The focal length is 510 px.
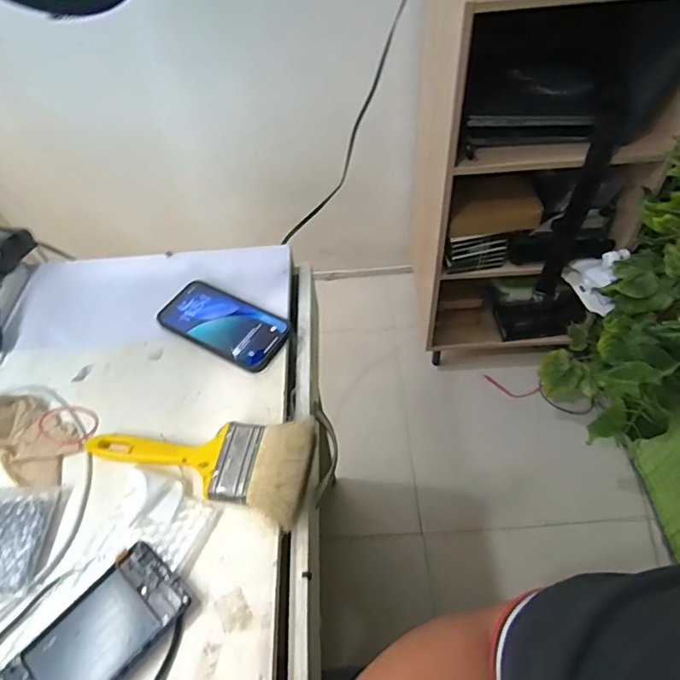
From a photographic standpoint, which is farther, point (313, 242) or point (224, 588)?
point (313, 242)

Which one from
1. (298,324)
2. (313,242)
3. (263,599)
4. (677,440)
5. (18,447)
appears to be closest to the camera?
(263,599)

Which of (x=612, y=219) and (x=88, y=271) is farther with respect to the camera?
(x=612, y=219)

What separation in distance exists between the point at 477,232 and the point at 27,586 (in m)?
0.930

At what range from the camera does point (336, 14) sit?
3.634ft

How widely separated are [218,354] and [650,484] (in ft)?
3.433

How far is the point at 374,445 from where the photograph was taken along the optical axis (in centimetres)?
122.9

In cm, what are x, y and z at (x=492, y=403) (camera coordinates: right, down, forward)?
(38.5, 16.0, 127.7)

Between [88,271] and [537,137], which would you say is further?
[537,137]

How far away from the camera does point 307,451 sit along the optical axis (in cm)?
45.2

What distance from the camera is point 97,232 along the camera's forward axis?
1444 mm

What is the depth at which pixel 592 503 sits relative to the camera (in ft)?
3.727

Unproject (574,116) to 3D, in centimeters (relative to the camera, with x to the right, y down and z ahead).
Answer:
(40.7, -38.8, 87.9)

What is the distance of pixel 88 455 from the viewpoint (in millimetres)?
489

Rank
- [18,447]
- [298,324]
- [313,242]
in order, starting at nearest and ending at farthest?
1. [18,447]
2. [298,324]
3. [313,242]

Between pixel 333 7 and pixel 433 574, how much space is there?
4.105ft

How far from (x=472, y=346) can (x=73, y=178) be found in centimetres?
113.9

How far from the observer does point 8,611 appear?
41.0cm

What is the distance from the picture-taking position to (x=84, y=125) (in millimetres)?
1248

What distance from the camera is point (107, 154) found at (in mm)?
1309

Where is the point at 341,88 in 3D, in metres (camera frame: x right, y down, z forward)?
(0.003, -0.607, 1.221)

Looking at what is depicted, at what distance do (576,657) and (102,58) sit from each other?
4.506 ft

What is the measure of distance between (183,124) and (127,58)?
0.613ft
